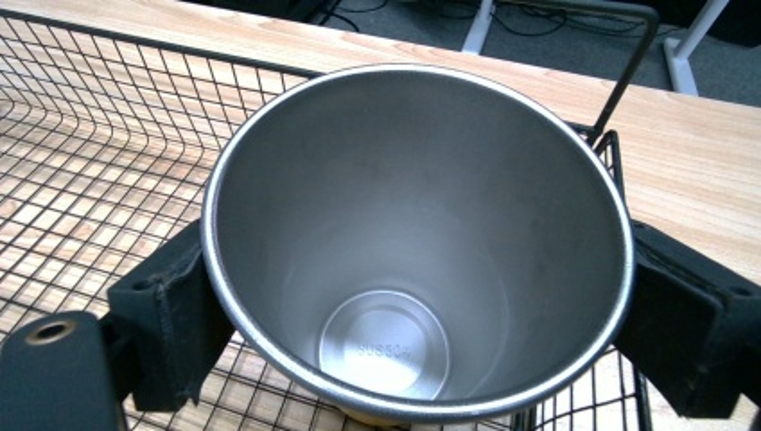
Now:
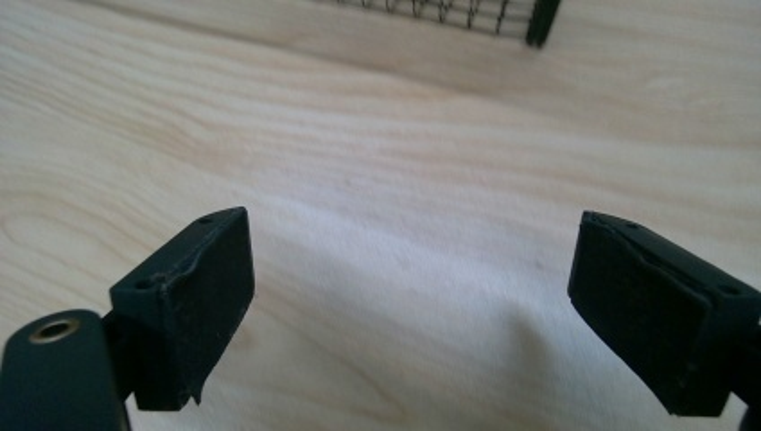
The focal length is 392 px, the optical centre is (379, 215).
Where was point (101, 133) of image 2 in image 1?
out of view
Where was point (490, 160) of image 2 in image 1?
out of view
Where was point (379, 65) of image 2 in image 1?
out of view
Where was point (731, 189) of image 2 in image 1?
out of view
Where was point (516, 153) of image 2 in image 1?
out of view
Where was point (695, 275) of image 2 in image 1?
on the gripper
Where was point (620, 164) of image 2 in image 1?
out of view
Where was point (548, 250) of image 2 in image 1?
out of view
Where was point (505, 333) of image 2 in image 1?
out of view
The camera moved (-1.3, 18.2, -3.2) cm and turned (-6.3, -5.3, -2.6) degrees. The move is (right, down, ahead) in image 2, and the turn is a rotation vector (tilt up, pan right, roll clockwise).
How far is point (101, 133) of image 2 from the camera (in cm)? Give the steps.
In image 1: out of view, so can't triangulate
Depth ≈ 15.6 cm
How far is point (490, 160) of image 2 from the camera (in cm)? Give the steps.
In image 1: out of view, so can't triangulate
Depth ≈ 14.3 cm
